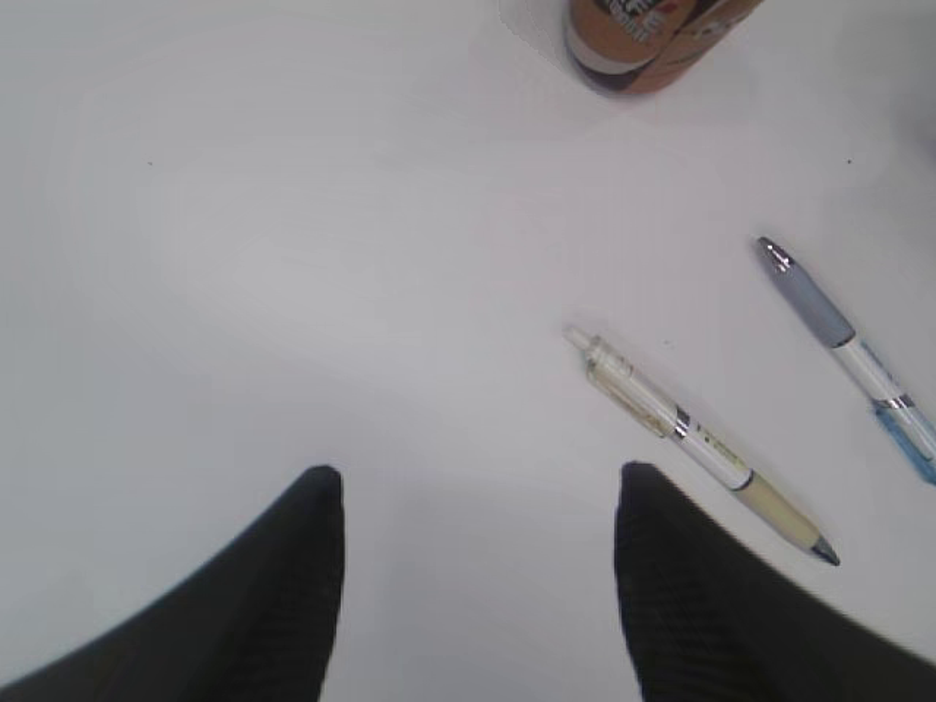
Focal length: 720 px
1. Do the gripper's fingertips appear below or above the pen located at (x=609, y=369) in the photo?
below
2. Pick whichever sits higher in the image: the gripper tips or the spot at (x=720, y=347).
the spot at (x=720, y=347)
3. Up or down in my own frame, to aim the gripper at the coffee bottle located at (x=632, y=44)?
up
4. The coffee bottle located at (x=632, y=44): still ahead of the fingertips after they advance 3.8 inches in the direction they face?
yep
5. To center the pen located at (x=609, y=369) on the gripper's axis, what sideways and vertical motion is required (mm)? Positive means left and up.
-52, -45
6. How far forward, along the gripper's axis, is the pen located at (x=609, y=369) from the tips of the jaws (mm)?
159
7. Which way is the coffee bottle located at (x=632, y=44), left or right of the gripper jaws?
right
